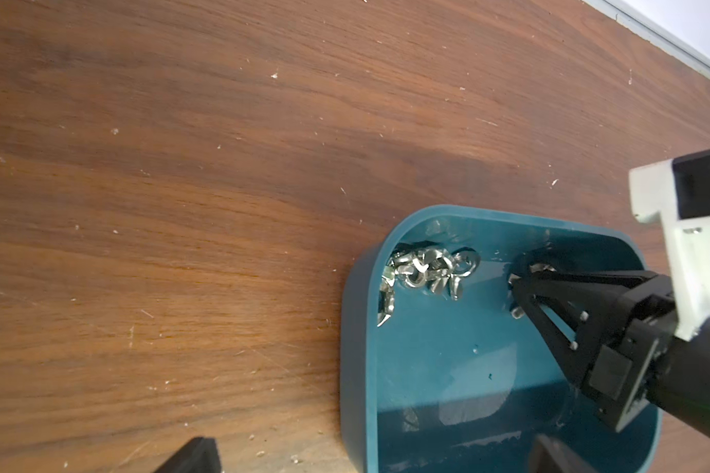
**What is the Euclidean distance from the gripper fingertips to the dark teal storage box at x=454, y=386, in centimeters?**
approx 17.3 centimeters

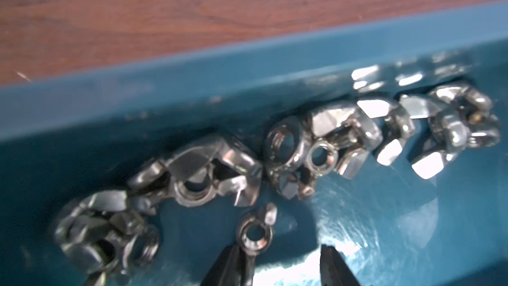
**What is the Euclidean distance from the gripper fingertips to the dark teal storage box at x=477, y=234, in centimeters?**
approx 10.9 centimeters

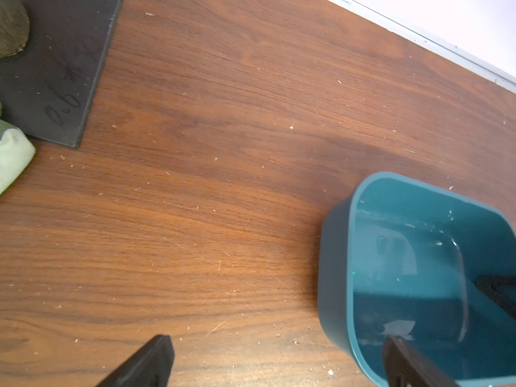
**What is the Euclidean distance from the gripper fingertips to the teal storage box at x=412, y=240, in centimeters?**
approx 26.4 centimeters

